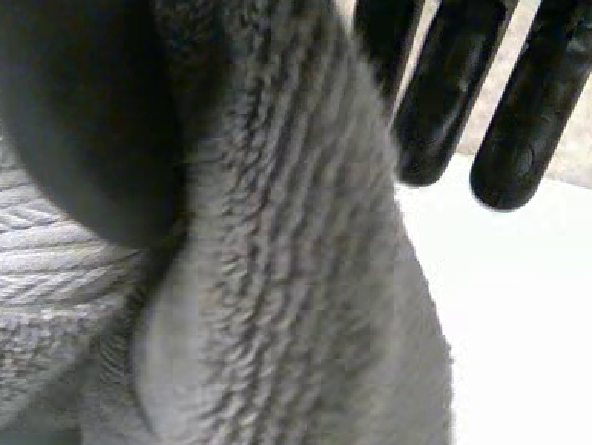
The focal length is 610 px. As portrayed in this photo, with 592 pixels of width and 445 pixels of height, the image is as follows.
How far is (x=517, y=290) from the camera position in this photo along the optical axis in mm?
431

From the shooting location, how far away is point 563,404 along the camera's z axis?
351mm

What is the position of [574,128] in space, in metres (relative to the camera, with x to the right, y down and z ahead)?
(0.263, -0.089, 0.559)

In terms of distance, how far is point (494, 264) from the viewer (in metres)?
0.46

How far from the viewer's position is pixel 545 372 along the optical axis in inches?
14.61

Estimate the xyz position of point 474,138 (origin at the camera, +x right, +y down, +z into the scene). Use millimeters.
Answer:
(185, -87, 618)

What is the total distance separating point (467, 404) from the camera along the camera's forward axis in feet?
1.16

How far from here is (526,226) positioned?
50.5 cm

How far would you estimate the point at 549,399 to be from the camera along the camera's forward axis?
0.35 m

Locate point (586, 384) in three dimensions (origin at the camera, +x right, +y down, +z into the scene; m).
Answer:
(0.177, 0.098, 0.363)

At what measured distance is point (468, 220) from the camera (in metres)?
0.51

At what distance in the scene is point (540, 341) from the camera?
0.39m
